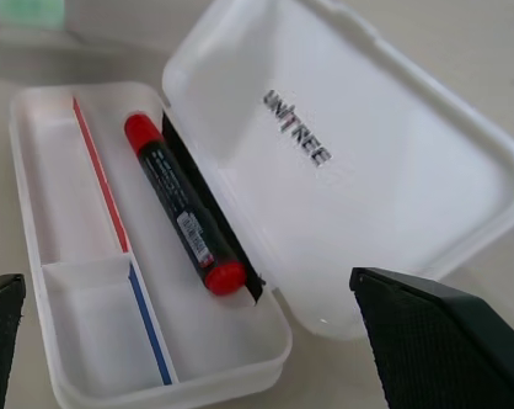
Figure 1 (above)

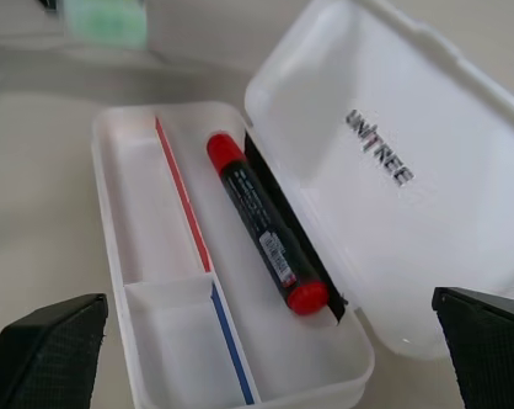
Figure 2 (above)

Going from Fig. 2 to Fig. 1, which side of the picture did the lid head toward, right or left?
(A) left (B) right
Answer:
A
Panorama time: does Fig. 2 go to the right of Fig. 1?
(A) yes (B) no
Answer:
B
